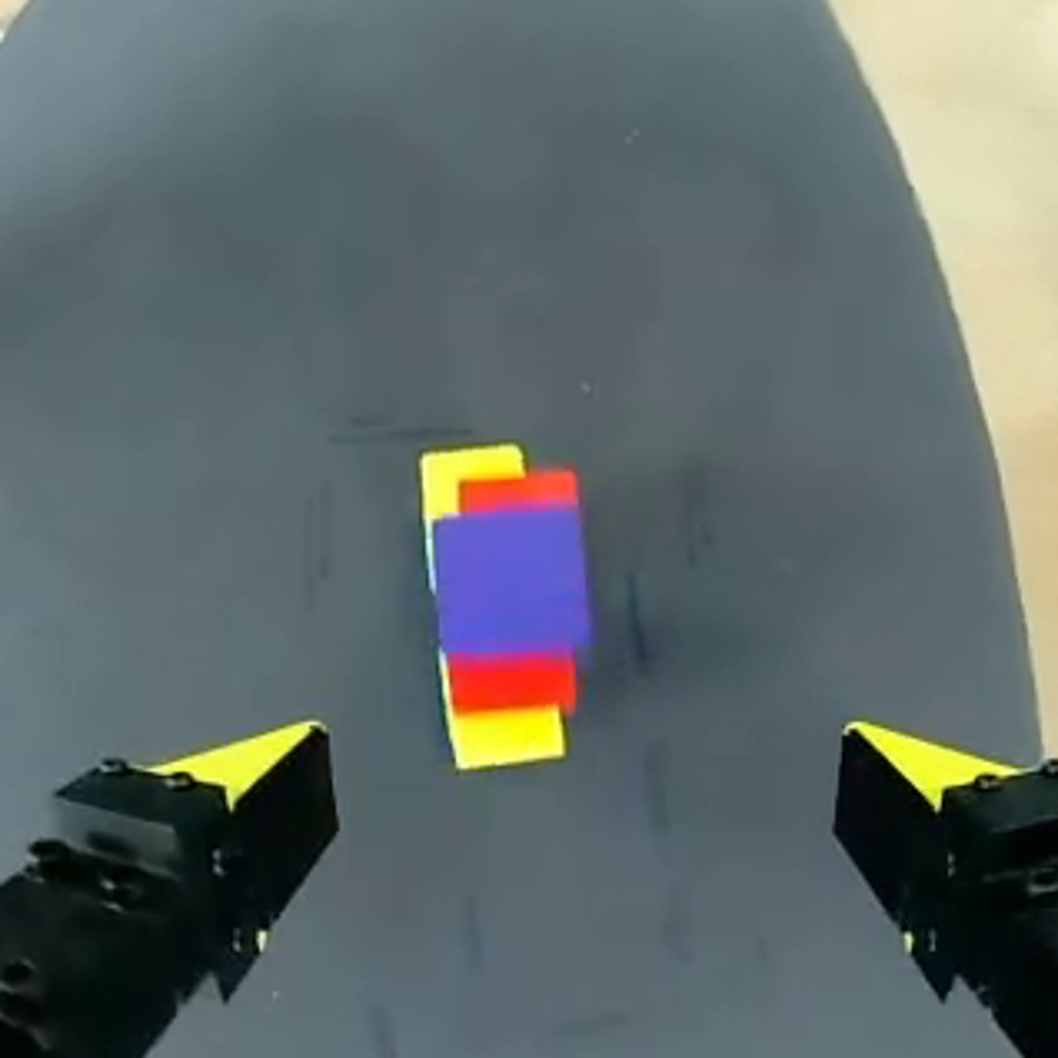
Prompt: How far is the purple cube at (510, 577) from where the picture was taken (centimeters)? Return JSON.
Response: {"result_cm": 17.2}

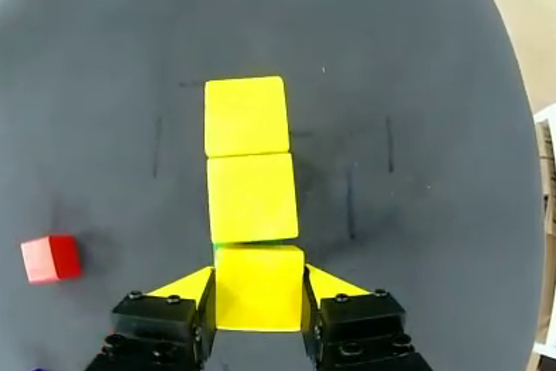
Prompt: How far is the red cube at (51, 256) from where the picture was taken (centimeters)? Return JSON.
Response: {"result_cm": 14.6}

